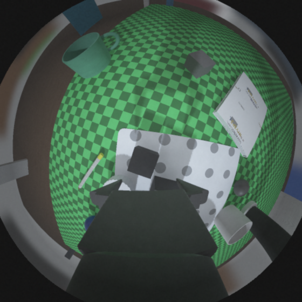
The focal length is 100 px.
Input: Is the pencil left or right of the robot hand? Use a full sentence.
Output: The lateral correction needed for the pencil is to the left.
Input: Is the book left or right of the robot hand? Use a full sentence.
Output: The lateral correction needed for the book is to the right.
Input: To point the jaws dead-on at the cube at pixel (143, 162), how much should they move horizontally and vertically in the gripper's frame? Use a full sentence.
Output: Centering the claw on the cube at pixel (143, 162) means moving it 0.8cm to the left and 2.6cm up.
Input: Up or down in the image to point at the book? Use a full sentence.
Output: In the camera picture, the vertical way to aim at the book is up.
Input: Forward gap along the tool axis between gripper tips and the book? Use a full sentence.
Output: The along-axis distance from the fingertips to the book works out to 2.5cm.
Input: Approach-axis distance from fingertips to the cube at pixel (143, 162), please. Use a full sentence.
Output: The forward distance from the fingertips along the gripper's axis to the cube at pixel (143, 162) is 0.8cm.
